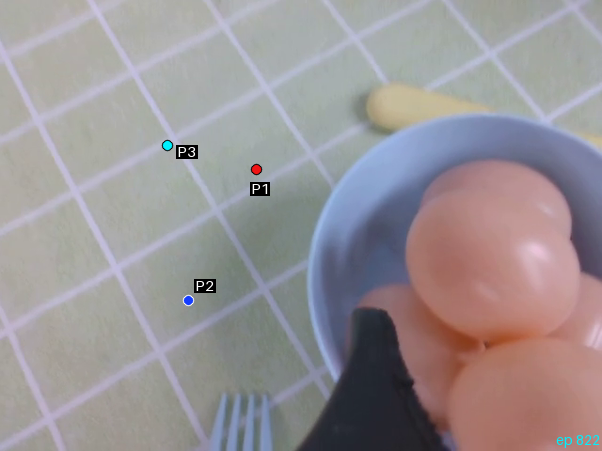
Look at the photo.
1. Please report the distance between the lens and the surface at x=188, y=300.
Approximately 9.6 inches
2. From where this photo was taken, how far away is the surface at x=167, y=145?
Approximately 10.6 inches
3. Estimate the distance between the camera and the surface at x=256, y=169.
Approximately 10.4 inches
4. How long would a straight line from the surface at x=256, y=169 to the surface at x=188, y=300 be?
Approximately 2.6 inches
